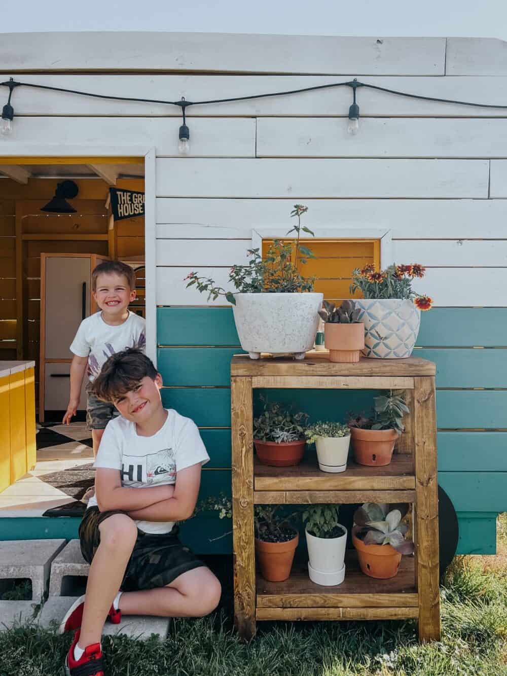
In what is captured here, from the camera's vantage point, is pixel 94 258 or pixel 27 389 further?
pixel 94 258

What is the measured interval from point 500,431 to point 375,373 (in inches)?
37.0

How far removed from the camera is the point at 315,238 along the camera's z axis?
2525 mm

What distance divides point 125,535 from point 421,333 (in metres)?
1.57

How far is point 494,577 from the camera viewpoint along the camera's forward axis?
8.48ft

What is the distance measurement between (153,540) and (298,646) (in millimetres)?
662

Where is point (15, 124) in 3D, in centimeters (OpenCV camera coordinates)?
(-109, -98, 251)

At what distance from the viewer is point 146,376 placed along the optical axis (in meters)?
2.08

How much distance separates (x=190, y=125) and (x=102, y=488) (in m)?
1.64

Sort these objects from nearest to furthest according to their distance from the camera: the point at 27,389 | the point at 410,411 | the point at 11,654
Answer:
the point at 11,654 < the point at 410,411 < the point at 27,389

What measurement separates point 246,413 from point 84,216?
15.5 feet

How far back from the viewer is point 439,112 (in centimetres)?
254

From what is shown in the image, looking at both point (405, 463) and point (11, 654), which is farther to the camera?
point (405, 463)

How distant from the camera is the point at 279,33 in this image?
99.3 inches

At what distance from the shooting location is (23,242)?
20.1 feet

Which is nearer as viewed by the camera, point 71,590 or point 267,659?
point 267,659

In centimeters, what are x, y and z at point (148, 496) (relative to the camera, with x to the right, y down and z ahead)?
(-39, 59, 202)

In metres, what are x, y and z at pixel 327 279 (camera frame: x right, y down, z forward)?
(0.50, -0.39, 3.66)

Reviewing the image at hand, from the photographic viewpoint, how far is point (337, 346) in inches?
81.7

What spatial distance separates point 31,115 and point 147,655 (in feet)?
7.53

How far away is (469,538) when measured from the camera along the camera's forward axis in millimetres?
2631

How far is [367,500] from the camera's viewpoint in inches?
81.4

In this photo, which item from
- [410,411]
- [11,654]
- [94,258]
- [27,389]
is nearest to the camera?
[11,654]
